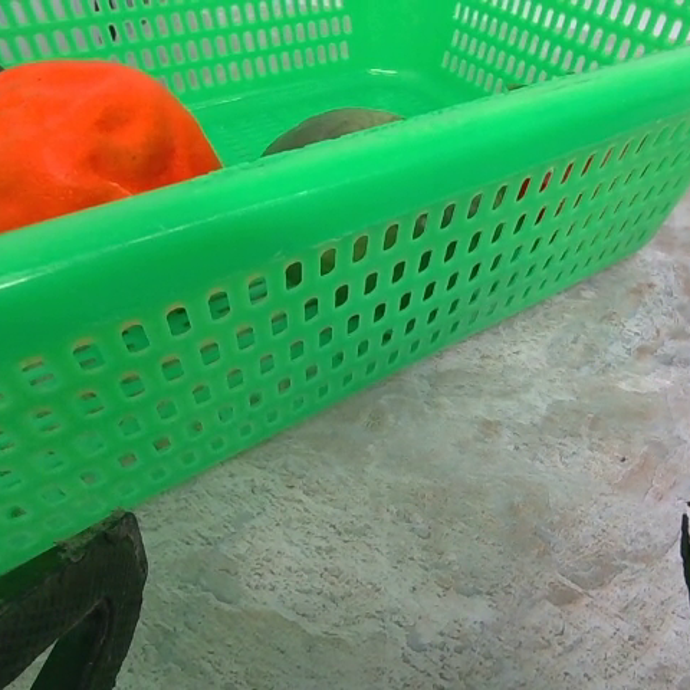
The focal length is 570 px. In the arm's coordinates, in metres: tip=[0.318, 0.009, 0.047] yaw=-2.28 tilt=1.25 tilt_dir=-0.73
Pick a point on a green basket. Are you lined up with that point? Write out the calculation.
Green basket: at (137, 338)
Spot straight below the gripper: (403, 630)
Error right in the image ≈ -0.048 m
Error up in the image ≈ 0.024 m
Image right, in the arm's axes = (cos(yaw), sin(yaw)) = (cos(-2.28), sin(-2.28)) = (-0.651, -0.759)
Image up, in the arm's axes = (-sin(yaw), cos(yaw)) = (0.759, -0.651)
Move = error right * image right + error up * image up = -0.048 * (-0.651, -0.759) + 0.024 * (0.759, -0.651) = (0.049, 0.021) m
Target = tip + move = (0.318, 0.009) + (0.049, 0.021) = (0.367, 0.030) m
Distance to move = sqrt(0.049^2 + 0.021^2) = 0.053 m
Lined up (within 0.02 m)? 0.053 >= 0.02, so no
